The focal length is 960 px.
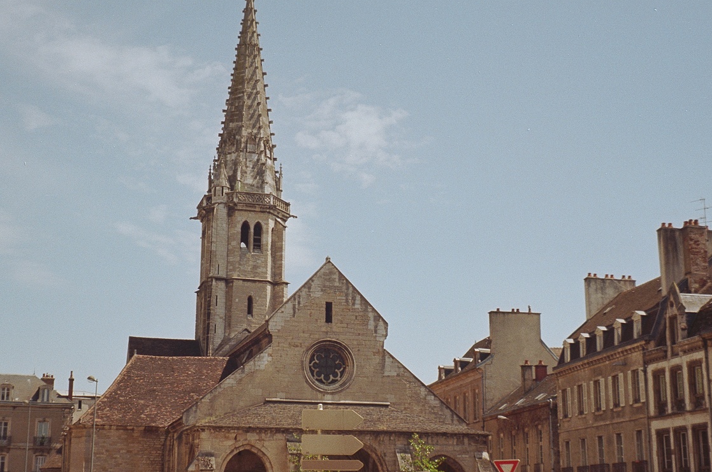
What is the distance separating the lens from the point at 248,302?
200 feet

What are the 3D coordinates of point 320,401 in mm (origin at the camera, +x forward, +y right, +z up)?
(41472, -1524, -7199)

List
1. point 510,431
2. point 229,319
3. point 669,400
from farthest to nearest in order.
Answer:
point 229,319 > point 510,431 > point 669,400

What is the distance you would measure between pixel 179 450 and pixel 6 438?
3421 centimetres

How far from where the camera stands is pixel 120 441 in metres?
41.9

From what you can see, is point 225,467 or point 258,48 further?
point 258,48

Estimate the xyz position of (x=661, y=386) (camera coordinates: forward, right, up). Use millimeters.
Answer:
(35258, 11198, -5544)

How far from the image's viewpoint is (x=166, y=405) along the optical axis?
146 ft

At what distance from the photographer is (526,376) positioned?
5026 centimetres

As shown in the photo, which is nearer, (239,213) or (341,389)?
(341,389)

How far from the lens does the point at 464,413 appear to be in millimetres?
56981

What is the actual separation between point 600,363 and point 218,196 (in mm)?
30942

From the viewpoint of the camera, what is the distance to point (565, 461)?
41.9 meters

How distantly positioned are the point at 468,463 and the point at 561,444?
4706 mm

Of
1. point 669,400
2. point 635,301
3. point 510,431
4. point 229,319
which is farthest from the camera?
point 229,319

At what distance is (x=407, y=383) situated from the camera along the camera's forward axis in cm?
4316

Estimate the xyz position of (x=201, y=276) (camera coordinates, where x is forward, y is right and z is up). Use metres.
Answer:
(64.08, -10.38, -2.69)

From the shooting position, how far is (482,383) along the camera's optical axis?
175ft

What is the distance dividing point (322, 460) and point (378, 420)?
79.3 ft

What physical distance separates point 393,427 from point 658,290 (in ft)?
40.1

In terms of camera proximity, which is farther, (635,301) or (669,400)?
(635,301)

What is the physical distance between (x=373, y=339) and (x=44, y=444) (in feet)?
119

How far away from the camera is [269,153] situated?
65.1m
